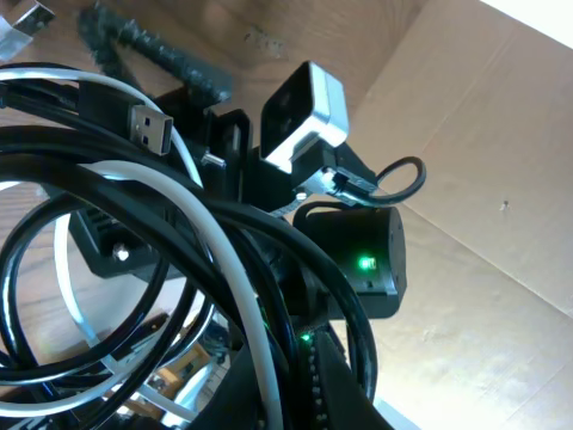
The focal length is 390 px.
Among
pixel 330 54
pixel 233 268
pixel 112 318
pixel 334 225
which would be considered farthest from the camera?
pixel 330 54

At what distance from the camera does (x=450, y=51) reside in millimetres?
791

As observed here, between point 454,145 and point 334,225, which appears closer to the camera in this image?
point 334,225

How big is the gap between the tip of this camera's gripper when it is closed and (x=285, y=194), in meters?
0.111

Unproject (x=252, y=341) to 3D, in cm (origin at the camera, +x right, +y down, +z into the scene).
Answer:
(-0.6, 2.4, 7.3)

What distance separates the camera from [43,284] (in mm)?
333

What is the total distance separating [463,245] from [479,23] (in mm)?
455

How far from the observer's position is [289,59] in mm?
452

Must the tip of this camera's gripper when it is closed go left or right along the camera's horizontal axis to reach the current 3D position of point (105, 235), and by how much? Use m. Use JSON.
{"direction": "left", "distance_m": 0.080}

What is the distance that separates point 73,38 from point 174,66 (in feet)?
0.229

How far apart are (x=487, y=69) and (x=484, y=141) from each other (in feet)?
0.469

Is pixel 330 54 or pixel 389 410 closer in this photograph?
pixel 330 54

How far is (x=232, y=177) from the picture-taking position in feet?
0.668

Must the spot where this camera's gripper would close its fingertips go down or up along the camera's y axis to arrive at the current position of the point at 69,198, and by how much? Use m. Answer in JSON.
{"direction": "up", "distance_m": 0.038}

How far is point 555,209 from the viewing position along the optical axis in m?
0.756

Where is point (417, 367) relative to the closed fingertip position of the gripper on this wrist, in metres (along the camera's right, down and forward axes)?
(0.303, 0.320, 0.798)

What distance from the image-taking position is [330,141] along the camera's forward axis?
17.3cm

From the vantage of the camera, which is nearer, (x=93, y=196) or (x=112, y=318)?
(x=93, y=196)

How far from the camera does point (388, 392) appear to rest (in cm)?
92.5

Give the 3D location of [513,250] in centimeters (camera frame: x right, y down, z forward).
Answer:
(47.0, 7.3, 79.1)

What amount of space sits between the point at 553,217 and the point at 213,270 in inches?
34.29

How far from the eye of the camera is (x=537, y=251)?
30.56 inches

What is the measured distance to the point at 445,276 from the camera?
84.3 cm

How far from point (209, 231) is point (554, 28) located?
887mm

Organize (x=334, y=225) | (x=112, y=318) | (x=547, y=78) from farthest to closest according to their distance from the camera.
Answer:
(x=547, y=78), (x=112, y=318), (x=334, y=225)

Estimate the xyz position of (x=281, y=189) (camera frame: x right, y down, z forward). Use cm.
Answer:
(-0.3, -1.3, 19.9)

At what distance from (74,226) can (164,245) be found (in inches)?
4.37
